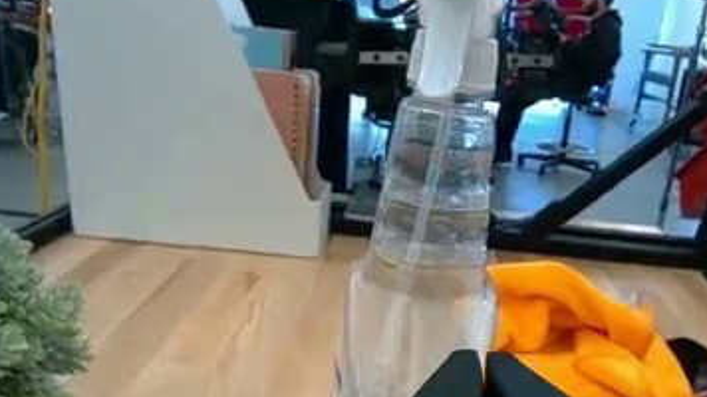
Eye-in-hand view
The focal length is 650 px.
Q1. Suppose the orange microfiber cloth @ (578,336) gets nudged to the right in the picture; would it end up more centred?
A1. No

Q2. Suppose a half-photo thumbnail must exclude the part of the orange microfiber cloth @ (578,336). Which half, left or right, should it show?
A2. Left

